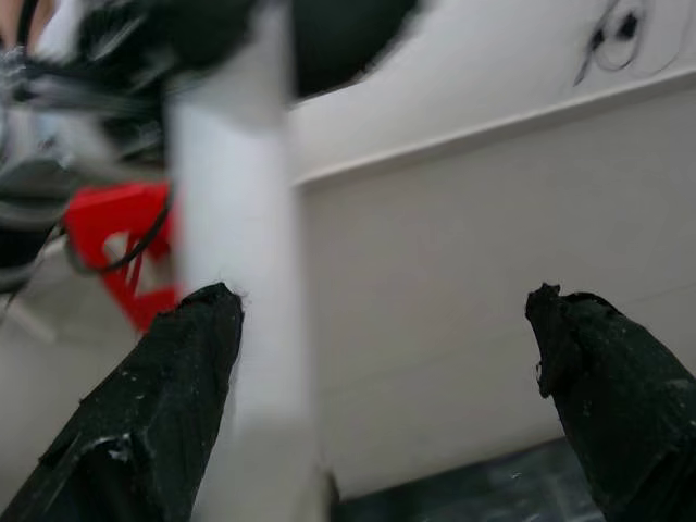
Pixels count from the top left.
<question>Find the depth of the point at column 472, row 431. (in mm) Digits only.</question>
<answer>850</answer>
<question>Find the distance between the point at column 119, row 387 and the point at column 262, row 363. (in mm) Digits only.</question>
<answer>42</answer>
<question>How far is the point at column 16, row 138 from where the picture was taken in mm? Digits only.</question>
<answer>202</answer>
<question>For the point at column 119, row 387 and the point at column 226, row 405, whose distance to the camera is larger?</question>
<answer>point at column 226, row 405</answer>
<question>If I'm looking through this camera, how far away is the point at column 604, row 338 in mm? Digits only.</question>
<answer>79</answer>
